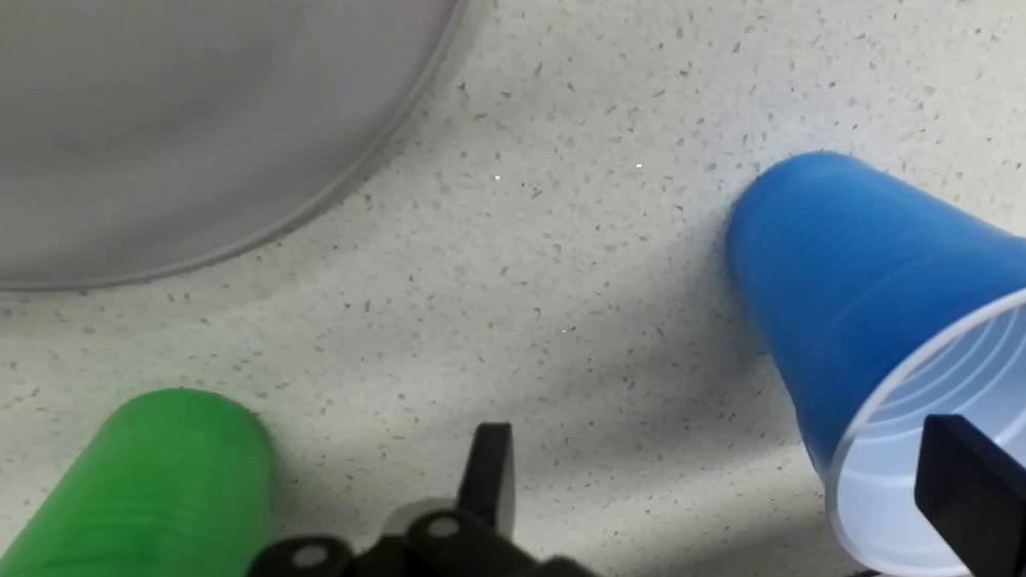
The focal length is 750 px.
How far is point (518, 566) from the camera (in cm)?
10.1
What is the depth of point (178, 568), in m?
0.196
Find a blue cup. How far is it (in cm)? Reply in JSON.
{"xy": [847, 279], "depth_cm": 18.8}
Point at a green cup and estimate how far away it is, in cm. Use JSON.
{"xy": [155, 516], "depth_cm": 20.8}
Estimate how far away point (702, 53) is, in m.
0.230
